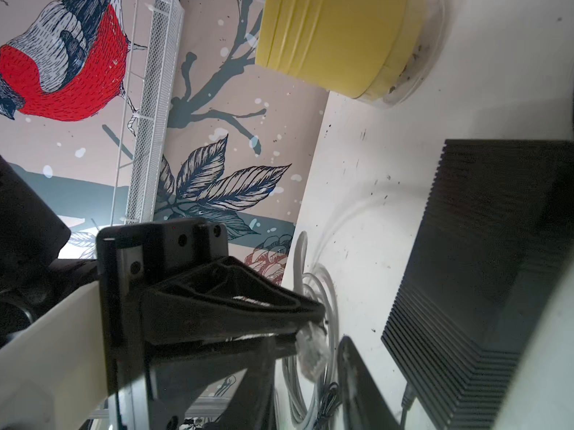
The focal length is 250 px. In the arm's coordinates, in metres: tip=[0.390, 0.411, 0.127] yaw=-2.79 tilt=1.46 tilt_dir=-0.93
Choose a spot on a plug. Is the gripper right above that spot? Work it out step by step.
Plug: pixel (311, 354)
Spot straight below the gripper: (470, 371)
Gap right in the picture ≈ -0.004 m
Gap up in the picture ≈ -0.001 m
Picture right, in the arm's axes = (cos(yaw), sin(yaw)) = (cos(-2.79), sin(-2.79)) = (-0.939, -0.344)
Picture up, in the arm's axes = (-sin(yaw), cos(yaw)) = (0.344, -0.939)
Move = gap right * picture right + gap up * picture up = -0.004 * (-0.939, -0.344) + (-0.001) * (0.344, -0.939) = (0.003, 0.002) m
Target = tip + move = (0.390, 0.411) + (0.003, 0.002) = (0.393, 0.413) m
Distance to move = sqrt(0.003^2 + 0.002^2) = 0.004 m
Lined up (within 0.02 m)? 0.004 < 0.02, so yes
